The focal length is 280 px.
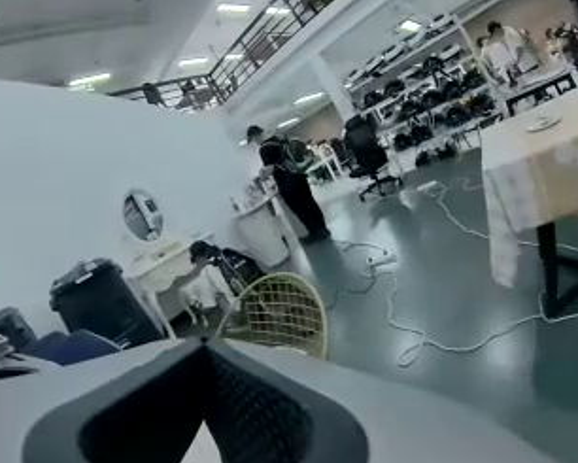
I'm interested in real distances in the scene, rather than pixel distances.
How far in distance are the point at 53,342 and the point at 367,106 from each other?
15.822 feet

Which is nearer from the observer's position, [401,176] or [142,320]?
[142,320]

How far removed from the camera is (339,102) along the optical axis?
431.0 cm

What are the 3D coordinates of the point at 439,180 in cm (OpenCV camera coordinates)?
(183.7, -57.5, 342.1)

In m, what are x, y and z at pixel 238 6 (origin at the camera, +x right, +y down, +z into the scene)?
(-0.828, -4.901, 5.099)

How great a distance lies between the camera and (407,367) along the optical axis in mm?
1287

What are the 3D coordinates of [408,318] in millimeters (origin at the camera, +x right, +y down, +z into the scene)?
(673, 479, 1595)

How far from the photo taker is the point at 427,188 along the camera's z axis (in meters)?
3.382

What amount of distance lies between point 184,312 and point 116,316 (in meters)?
1.014

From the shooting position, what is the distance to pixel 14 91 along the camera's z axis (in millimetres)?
1714

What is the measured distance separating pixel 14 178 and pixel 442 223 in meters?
3.751

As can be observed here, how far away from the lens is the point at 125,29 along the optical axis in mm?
4323

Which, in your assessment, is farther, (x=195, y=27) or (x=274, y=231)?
(x=195, y=27)

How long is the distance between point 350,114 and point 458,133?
1.591 meters

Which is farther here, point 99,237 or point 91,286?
point 99,237

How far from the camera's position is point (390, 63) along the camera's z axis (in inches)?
145.52

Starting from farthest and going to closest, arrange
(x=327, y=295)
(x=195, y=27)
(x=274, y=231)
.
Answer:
1. (x=195, y=27)
2. (x=274, y=231)
3. (x=327, y=295)

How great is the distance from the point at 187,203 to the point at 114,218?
918mm

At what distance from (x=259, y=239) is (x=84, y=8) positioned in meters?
5.215

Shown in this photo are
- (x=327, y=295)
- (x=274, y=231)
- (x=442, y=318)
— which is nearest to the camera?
(x=442, y=318)

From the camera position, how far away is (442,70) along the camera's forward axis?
3.450m

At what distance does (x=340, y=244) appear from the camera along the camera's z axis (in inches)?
123.08

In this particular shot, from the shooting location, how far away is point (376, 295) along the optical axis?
6.393 ft
